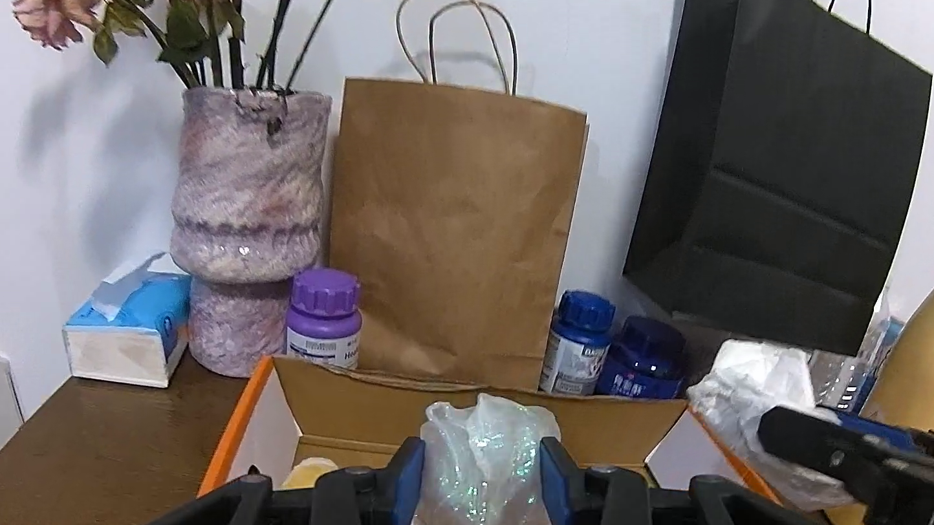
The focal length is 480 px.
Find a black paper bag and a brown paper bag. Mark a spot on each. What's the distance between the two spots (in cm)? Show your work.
Black paper bag: at (789, 145), depth ≈ 33.4 cm
Brown paper bag: at (455, 185), depth ≈ 37.5 cm
Difference in the image plane ≈ 29.1 cm
Depth difference = 37.5 - 33.4 = 4.1 cm
Straight-line distance = √(difference in the image plane² + depth difference²) = √(29.1² + 4.1²) = 29.4 cm
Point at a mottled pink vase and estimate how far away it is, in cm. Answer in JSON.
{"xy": [250, 189], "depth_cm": 31.2}
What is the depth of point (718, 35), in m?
0.32
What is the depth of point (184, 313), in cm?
38.5
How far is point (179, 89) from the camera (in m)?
0.38
